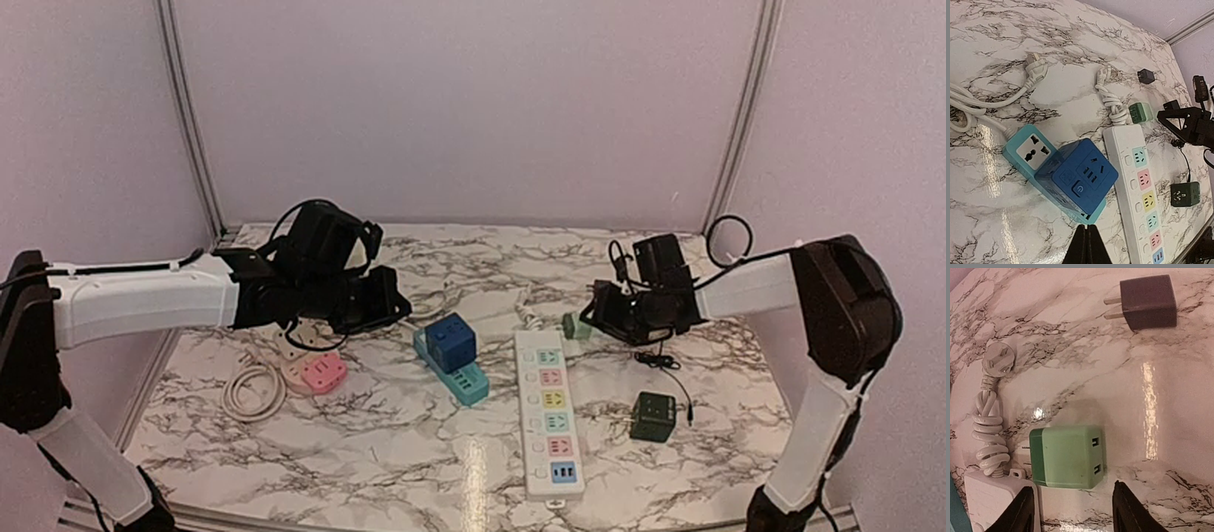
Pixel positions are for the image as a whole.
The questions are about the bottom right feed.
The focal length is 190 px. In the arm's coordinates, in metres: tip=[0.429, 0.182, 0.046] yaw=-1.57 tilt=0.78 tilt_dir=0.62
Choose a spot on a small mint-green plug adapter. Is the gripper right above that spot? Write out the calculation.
Small mint-green plug adapter: pixel (1065, 456)
Where the gripper would land: (1082, 488)
Gap right in the image ≈ -0.010 m
Gap up in the image ≈ 0.019 m
Image right, in the arm's axes = (cos(yaw), sin(yaw)) = (cos(-1.57), sin(-1.57)) = (0.001, -1.000)
Image up, in the arm's axes = (-sin(yaw), cos(yaw)) = (1.000, 0.001)
Move = gap right × image right + gap up × image up = -0.010 × (0.001, -1.000) + 0.019 × (1.000, 0.001) = (0.019, 0.010) m
New position = tip + move = (0.429, 0.182) + (0.019, 0.010) = (0.448, 0.192) m
Distance to move = √(0.019² + 0.010²) = 0.021 m
Lined up (within 0.02 m)? 0.021 ≥ 0.02, so no
